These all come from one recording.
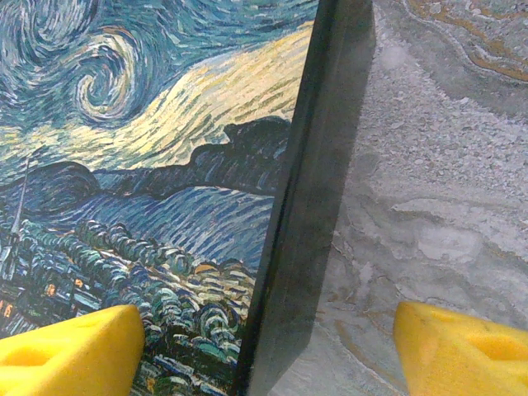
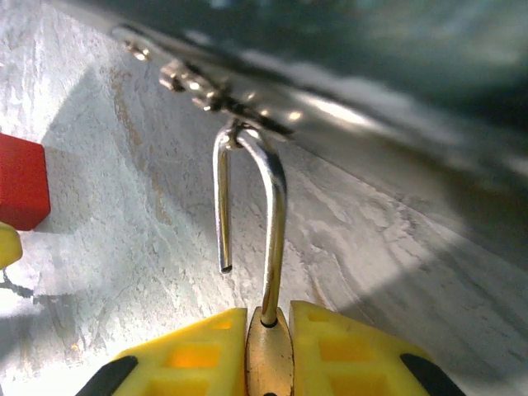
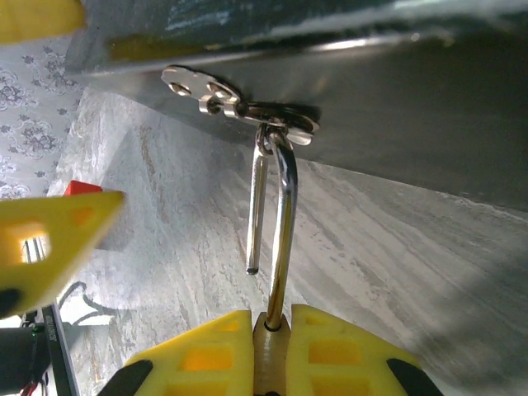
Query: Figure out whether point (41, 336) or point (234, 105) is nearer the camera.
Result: point (234, 105)
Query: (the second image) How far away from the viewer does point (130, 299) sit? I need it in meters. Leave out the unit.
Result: 0.159
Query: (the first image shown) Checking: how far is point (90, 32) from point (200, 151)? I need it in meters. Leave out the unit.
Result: 0.067
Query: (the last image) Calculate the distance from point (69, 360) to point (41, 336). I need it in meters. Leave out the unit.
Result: 0.061
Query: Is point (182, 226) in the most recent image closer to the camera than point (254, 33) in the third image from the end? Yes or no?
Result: No.
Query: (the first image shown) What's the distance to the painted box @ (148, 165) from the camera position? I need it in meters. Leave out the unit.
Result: 0.098
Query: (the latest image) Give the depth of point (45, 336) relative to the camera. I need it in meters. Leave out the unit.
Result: 0.329
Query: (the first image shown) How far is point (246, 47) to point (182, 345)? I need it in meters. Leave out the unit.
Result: 0.083
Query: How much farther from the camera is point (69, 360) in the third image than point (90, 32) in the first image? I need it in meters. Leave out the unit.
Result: 0.179
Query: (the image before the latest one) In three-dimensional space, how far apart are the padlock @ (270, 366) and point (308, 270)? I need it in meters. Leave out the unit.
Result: 0.040
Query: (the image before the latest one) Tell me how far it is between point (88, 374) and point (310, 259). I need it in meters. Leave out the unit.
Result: 0.139
